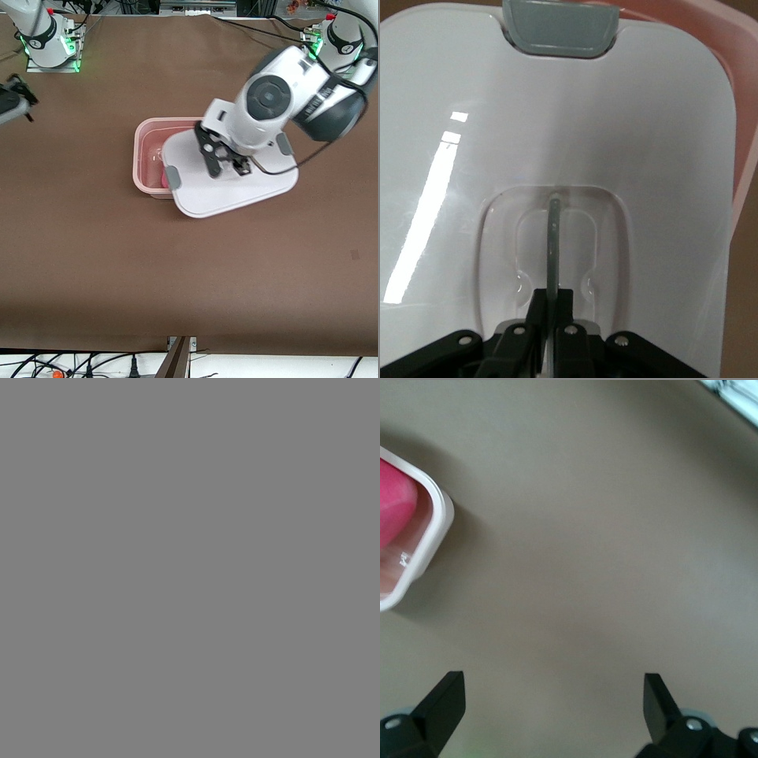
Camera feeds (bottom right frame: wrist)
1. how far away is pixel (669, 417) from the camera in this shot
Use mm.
Roughly 577 millimeters from the viewpoint.
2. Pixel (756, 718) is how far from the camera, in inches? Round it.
Roughly 27 inches from the viewpoint.
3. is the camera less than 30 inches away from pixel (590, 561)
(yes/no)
Yes.
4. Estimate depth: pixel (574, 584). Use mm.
Its depth is about 624 millimeters.
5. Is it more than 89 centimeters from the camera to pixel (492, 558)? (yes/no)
No.
